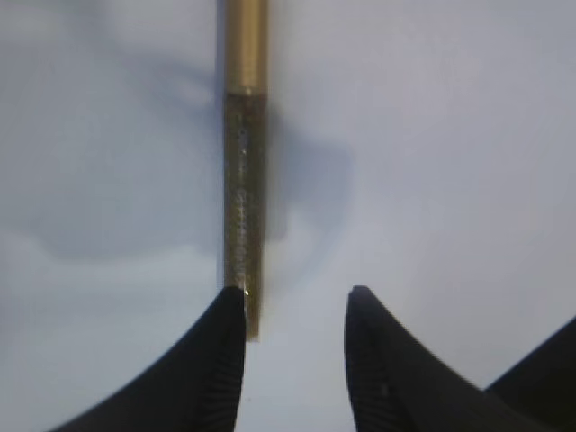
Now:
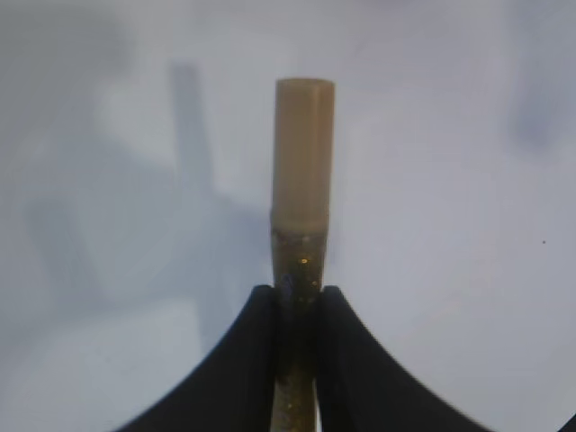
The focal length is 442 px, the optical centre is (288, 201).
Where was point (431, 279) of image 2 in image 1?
[451, 135]
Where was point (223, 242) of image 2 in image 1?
[158, 115]
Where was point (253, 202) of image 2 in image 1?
[187, 52]
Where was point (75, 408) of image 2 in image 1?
[31, 324]
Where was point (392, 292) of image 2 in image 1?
[397, 158]
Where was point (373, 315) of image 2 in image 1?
[373, 189]
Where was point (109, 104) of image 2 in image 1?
out of view
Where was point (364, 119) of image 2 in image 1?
out of view
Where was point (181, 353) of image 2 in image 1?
[137, 256]
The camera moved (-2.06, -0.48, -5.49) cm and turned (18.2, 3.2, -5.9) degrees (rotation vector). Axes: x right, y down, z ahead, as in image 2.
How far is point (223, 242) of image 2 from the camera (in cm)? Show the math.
Match in image 1: (158, 115)
Lens distortion: small
Without the rotation = (158, 115) rotated by (-18.2, -3.2, 5.9) degrees = (135, 242)
Parallax in x = 135 - 223 = -88 px
Pixels from centre = 135 - 288 = -153 px
Depth = (focal length * move right - pixels from centre * move ahead) / parallax = (442 * (-2.06) - (-153) * (-5.49)) / (-88) = (-910.52 - 839.97) / (-88) = -1750.49 / (-88) = 19.9 cm
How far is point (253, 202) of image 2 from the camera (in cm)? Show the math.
Match in image 1: (187, 52)
Lens distortion: small
Without the rotation = (187, 52) rotated by (-18.2, -3.2, 5.9) degrees = (175, 186)
Parallax in x = 175 - 253 = -78 px
Pixels from centre = 175 - 288 = -113 px
Depth = (focal length * move right - pixels from centre * move ahead) / parallax = (442 * (-2.06) - (-113) * (-5.49)) / (-78) = (-910.52 - 620.37) / (-78) = -1530.89 / (-78) = 19.6 cm
